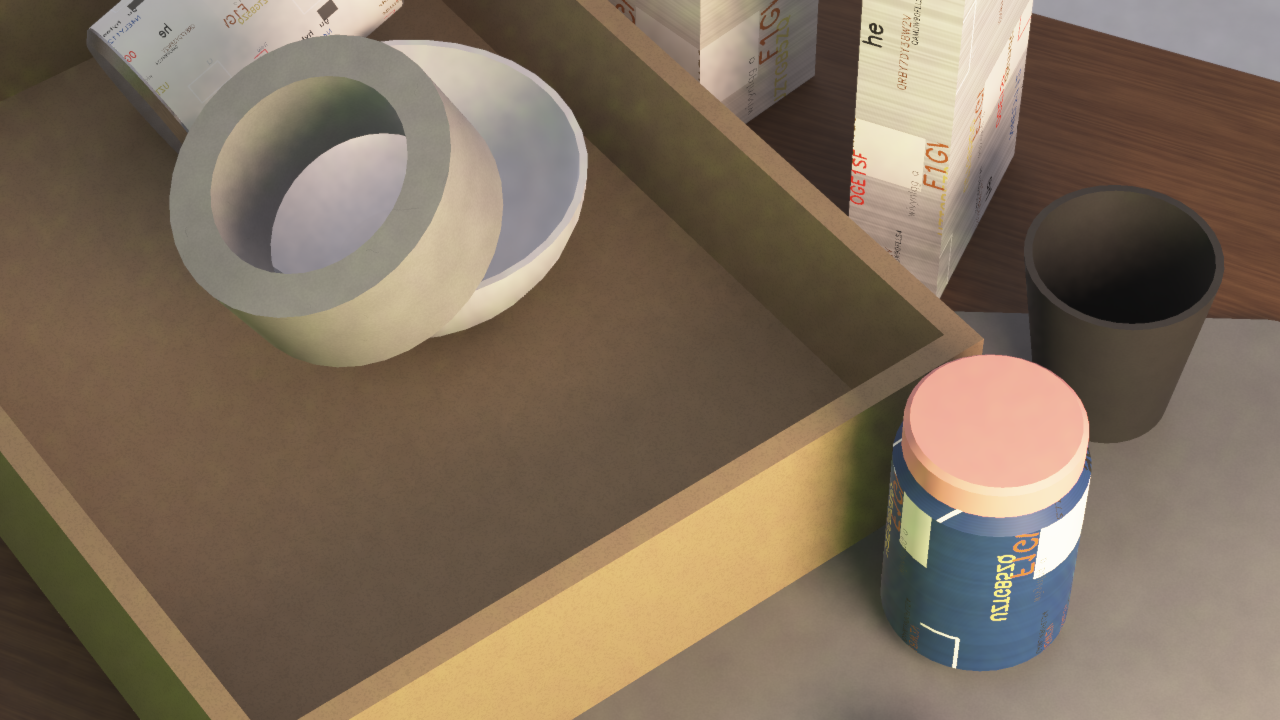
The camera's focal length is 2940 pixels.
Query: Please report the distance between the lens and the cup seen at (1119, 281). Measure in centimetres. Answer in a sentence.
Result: The cup seen at (1119, 281) has a depth from the camera of 110.3 centimetres.
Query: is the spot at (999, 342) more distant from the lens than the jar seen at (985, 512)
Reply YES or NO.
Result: YES
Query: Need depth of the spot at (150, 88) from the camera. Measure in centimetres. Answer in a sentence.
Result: From the viewpoint of this photo, the spot at (150, 88) is 113.0 centimetres away.
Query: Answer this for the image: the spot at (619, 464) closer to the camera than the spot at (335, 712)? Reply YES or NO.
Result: NO
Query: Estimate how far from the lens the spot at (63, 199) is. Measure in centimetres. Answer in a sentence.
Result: The range from the camera to the spot at (63, 199) is 118.0 centimetres.
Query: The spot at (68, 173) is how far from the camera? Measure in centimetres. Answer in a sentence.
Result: Seen from the camera, the spot at (68, 173) lies at a depth of 118.9 centimetres.
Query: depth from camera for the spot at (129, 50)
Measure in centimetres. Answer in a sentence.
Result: The spot at (129, 50) has a depth from the camera of 113.3 centimetres.
